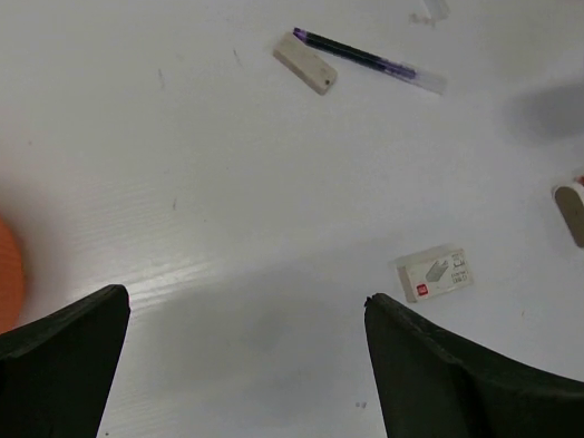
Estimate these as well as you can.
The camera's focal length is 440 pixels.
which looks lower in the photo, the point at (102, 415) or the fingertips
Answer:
The point at (102, 415).
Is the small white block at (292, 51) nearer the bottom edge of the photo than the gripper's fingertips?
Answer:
No.
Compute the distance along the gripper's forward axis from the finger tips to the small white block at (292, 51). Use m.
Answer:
0.268 metres.
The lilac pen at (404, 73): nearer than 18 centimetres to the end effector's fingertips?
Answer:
No.
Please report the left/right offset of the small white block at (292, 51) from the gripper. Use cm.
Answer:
2.9 centimetres right.
